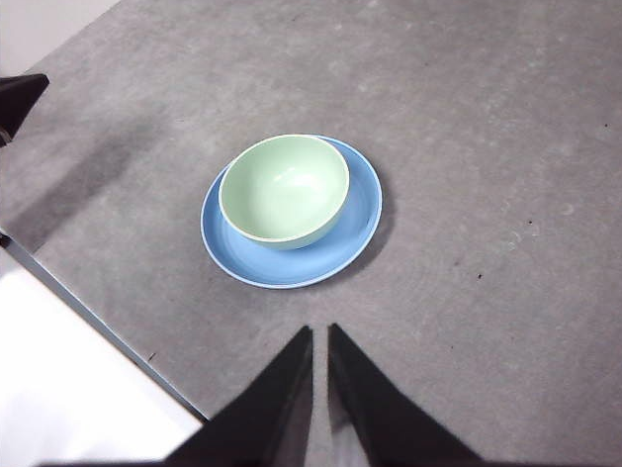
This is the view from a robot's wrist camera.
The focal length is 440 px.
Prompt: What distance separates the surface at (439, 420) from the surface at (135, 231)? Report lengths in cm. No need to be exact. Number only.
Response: 39

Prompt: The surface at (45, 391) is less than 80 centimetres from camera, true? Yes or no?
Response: Yes

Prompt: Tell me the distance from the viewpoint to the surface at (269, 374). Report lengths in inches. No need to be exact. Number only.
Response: 4

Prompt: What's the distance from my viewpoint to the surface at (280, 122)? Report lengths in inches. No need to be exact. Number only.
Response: 23

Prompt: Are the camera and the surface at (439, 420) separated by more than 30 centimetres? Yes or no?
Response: Yes

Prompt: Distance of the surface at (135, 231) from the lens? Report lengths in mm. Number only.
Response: 530

